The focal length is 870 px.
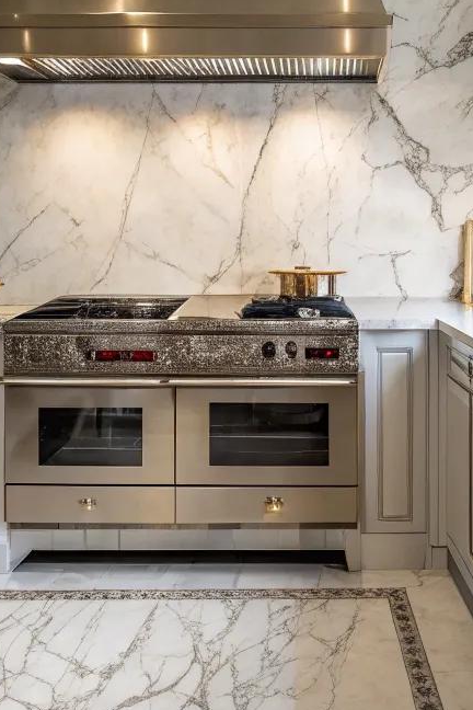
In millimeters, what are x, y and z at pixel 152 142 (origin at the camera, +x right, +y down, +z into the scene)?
(-333, -844, 3369)

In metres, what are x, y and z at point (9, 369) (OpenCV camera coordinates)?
(-0.76, 0.03, 3.01)

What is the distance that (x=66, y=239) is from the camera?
3.45 meters

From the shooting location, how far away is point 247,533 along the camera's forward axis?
10.4ft

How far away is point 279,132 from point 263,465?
4.19 feet

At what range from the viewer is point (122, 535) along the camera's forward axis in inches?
126

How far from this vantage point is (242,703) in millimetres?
2334

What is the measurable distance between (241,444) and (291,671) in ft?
2.60

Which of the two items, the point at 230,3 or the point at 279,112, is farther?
the point at 279,112

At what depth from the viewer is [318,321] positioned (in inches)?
114

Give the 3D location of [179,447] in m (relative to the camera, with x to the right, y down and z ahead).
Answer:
(-0.19, 0.30, 3.06)

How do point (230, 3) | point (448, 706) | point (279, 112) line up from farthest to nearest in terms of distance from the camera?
point (279, 112) → point (230, 3) → point (448, 706)

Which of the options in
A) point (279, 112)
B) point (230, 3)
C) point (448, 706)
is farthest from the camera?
point (279, 112)

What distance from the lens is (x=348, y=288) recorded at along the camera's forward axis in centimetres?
346

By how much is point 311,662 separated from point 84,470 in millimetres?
1020

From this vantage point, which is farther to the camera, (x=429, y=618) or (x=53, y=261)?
(x=53, y=261)

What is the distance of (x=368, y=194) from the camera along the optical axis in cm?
337

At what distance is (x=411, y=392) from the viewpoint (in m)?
3.03

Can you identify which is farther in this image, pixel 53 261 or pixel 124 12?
pixel 53 261

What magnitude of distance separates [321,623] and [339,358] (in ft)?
2.65

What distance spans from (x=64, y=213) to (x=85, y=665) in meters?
1.67

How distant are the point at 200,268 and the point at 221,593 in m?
1.20

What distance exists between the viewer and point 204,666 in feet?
8.25
